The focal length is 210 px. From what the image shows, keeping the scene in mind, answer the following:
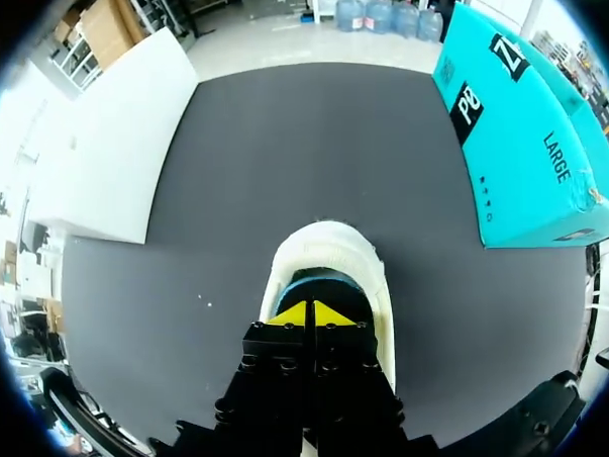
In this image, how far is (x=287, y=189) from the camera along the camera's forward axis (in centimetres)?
21.5

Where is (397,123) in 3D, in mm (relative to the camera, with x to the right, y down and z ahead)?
(112, -128, 221)

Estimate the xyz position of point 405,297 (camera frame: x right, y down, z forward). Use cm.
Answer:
(9.3, 6.4, 17.5)

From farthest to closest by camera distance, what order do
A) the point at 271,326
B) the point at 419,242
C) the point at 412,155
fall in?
1. the point at 412,155
2. the point at 419,242
3. the point at 271,326

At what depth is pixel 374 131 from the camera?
221mm

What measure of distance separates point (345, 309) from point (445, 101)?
0.309 m

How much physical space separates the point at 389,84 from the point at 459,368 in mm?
372

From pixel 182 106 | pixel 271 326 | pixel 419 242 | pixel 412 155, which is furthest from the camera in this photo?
pixel 182 106

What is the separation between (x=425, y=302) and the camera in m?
0.170

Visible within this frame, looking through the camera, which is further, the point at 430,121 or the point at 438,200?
the point at 430,121

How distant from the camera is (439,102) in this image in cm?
22.4

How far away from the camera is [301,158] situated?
0.731 feet

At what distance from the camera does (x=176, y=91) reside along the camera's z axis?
239 millimetres

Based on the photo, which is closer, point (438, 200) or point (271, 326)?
point (271, 326)

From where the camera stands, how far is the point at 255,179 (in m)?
0.223

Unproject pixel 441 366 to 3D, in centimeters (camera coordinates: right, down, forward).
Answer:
(13.7, 14.1, 14.9)

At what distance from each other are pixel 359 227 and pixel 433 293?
9.9 cm

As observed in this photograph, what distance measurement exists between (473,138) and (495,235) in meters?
0.115

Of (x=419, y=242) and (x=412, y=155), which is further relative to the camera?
(x=412, y=155)

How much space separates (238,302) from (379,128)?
0.243 m

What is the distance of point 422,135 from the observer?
21.3 centimetres

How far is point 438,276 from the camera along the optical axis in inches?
6.87

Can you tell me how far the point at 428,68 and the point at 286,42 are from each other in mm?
234
